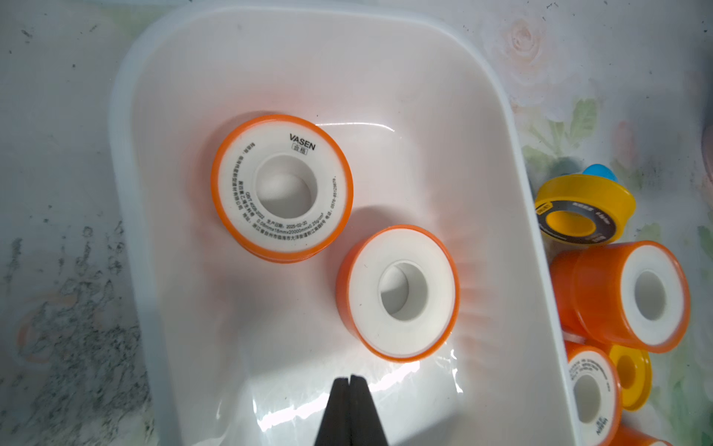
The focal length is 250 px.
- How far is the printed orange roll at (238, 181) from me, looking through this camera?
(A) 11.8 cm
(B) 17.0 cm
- (A)
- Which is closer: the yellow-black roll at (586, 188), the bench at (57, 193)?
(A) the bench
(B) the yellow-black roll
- (A)
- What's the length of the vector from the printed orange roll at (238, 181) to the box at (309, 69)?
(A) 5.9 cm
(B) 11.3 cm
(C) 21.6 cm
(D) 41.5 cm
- (A)
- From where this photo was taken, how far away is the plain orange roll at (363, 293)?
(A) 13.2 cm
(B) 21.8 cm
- (A)
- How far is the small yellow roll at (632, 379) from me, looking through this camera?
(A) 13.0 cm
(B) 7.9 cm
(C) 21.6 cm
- (C)
